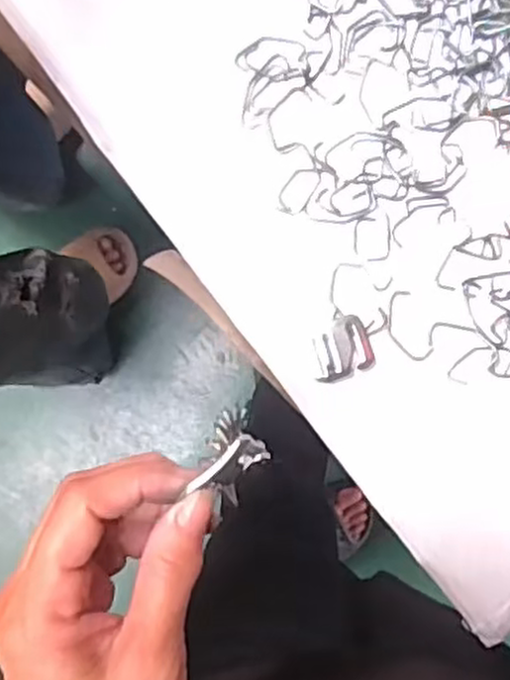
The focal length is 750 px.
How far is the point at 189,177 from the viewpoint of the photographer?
0.41m

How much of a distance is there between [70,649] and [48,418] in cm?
96.2

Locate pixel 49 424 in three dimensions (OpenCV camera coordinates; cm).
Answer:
(-31.1, 12.7, 117.2)

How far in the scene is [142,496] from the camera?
0.26m

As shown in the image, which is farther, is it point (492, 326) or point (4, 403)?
point (4, 403)

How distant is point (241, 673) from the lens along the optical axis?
0.43m

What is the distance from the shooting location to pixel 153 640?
249mm

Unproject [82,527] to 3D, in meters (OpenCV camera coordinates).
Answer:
(-0.056, 0.061, 0.251)

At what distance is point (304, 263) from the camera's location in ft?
1.34

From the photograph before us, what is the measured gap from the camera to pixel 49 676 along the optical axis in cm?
24.1

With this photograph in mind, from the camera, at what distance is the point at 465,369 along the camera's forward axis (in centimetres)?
41.0

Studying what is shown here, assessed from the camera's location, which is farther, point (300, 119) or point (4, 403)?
point (4, 403)

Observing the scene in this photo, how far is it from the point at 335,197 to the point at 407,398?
0.12m

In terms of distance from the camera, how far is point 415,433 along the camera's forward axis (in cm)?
41.0

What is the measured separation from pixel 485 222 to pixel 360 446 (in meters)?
0.14

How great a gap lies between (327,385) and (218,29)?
20.4cm

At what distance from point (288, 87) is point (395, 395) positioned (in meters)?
0.18

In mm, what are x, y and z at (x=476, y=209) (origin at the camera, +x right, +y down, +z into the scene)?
(124, -73, 411)

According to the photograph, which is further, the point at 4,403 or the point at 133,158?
the point at 4,403

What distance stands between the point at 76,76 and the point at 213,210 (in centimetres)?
10.1

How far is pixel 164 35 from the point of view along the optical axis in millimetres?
411
